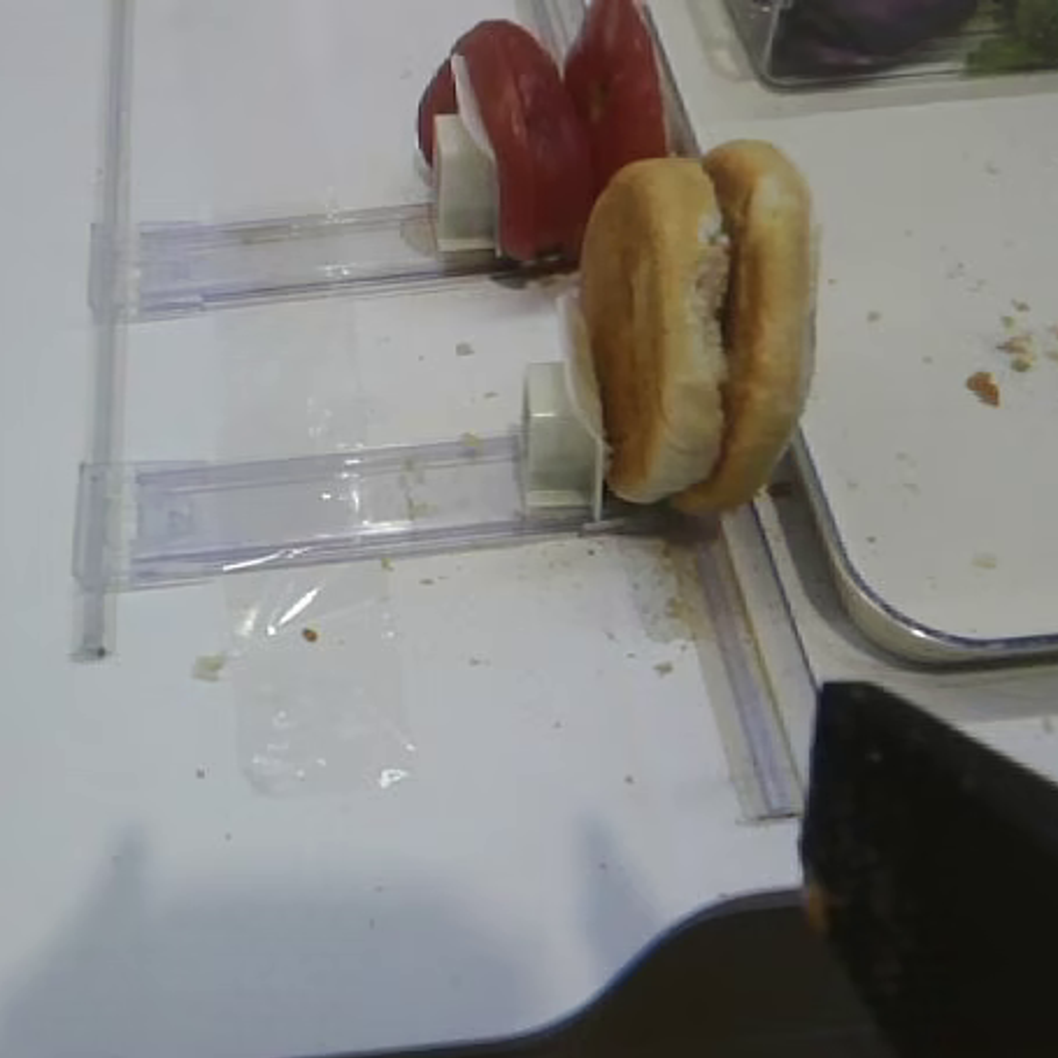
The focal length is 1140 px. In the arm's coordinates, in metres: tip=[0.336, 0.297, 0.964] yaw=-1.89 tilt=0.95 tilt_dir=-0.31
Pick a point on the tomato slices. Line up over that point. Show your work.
Tomato slices: at (538, 131)
Spot straight below the gripper: (380, 1022)
Error right in the picture ≈ 0.051 m
Error up in the picture ≈ 0.229 m
Picture right, in the arm's axes = (cos(yaw), sin(yaw)) = (cos(-1.89), sin(-1.89)) = (-0.314, -0.949)
Picture up, in the arm's axes = (-sin(yaw), cos(yaw)) = (0.949, -0.314)
Move = error right · picture right + error up · picture up = 0.051 · (-0.314, -0.949) + 0.229 · (0.949, -0.314) = (0.201, -0.120) m
Goal = tip + move = (0.336, 0.297) + (0.201, -0.120) = (0.537, 0.177) m
Distance to move = √(0.201² + (-0.120)²) = 0.234 m
Lined up already (within 0.02 m)? 0.234 ≥ 0.02, so no
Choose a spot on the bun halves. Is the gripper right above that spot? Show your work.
Bun halves: at (696, 324)
Spot straight below the gripper: (380, 1022)
Error right in the picture ≈ 0.073 m
Error up in the picture ≈ 0.129 m
Picture right, in the arm's axes = (cos(yaw), sin(yaw)) = (cos(-1.89), sin(-1.89)) = (-0.314, -0.949)
Picture up, in the arm's axes = (-sin(yaw), cos(yaw)) = (0.949, -0.314)
Move = error right · picture right + error up · picture up = 0.073 · (-0.314, -0.949) + 0.129 · (0.949, -0.314) = (0.099, -0.110) m
Goal = tip + move = (0.336, 0.297) + (0.099, -0.110) = (0.435, 0.187) m
Distance to move = √(0.099² + (-0.110)²) = 0.148 m
Lined up (within 0.02 m)? 0.148 ≥ 0.02, so no
